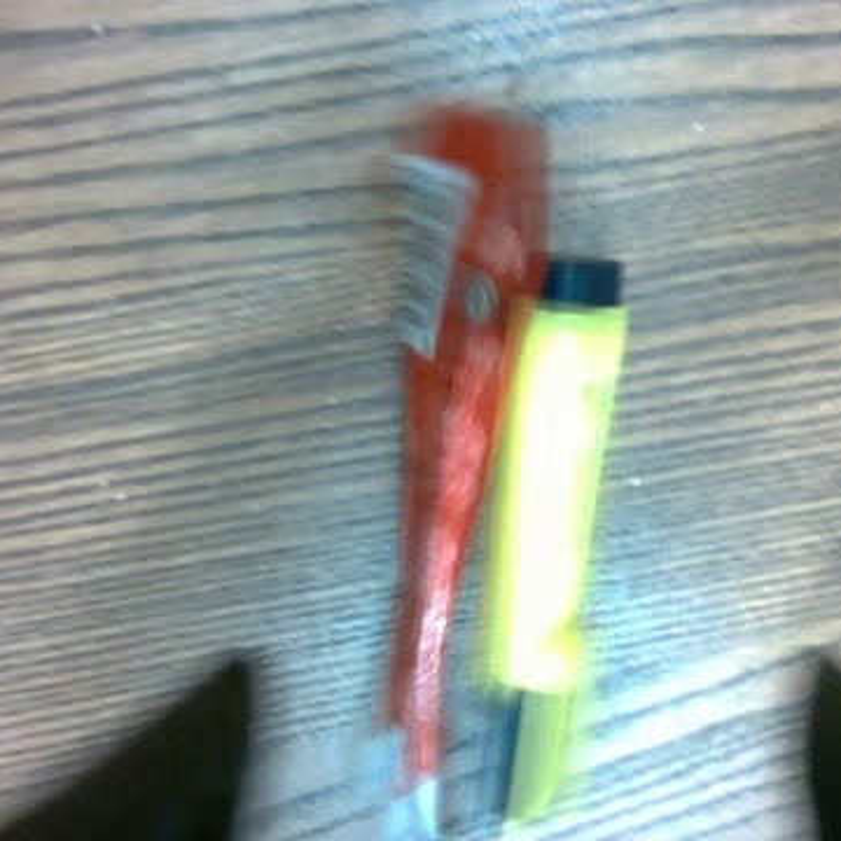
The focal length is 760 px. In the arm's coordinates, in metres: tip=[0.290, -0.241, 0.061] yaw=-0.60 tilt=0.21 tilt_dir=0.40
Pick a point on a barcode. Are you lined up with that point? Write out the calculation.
Barcode: pixel (435, 185)
Spot straight below the gripper: (483, 508)
Gap right in the picture ≈ -0.008 m
Gap up in the picture ≈ 0.063 m
Picture right, in the arm's axes = (cos(yaw), sin(yaw)) = (cos(-0.60), sin(-0.60)) = (0.825, -0.565)
Picture up, in the arm's axes = (-sin(yaw), cos(yaw)) = (0.565, 0.825)
Move = gap right × picture right + gap up × picture up = -0.008 × (0.825, -0.565) + 0.063 × (0.565, 0.825) = (0.029, 0.056) m
Goal = tip + move = (0.290, -0.241) + (0.029, 0.056) = (0.319, -0.185) m
Length of the move = √(0.029² + 0.056²) = 0.063 m
Lined up (within 0.02 m)? 0.063 ≥ 0.02, so no
